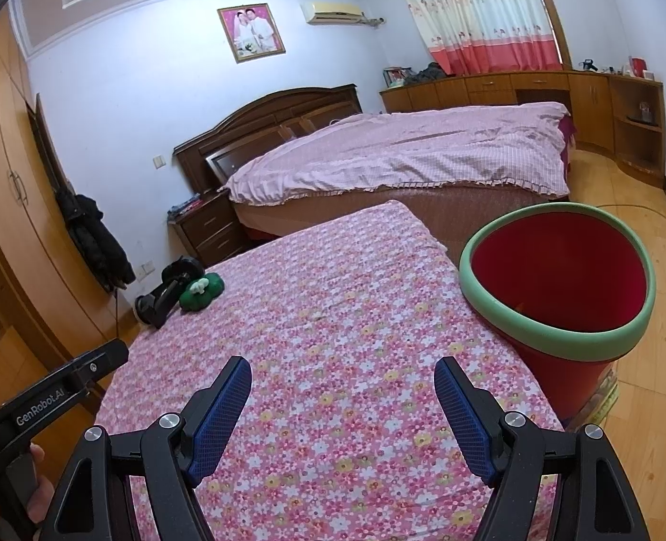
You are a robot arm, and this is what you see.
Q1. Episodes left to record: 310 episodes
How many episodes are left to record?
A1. There are 310 episodes left to record.

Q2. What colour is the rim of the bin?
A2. The rim of the bin is green.

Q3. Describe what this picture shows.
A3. A two-jawed gripper is held over a flower-patterned cloth in a bedroom, with a bin to the right and a large bed against the wall behind.

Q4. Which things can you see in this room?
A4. I can see a bed with a wooden headboard, a flowery pink cloth, a bin, a bedside cabinet, a framed picture, an air conditioner, curtains and a dark jacket hanging up.

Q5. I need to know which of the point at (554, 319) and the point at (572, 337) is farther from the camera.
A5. The point at (554, 319)

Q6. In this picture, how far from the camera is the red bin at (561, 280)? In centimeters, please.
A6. 34.8 cm

